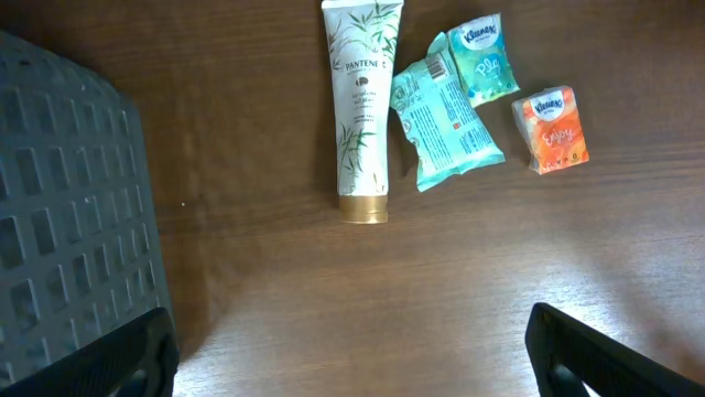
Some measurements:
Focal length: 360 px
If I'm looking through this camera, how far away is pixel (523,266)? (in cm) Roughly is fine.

39 cm

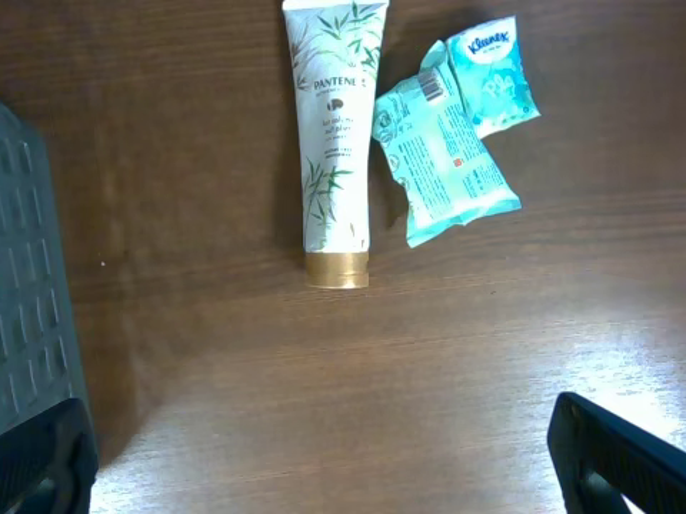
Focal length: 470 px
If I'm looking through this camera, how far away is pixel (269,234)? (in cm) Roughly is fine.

37 cm

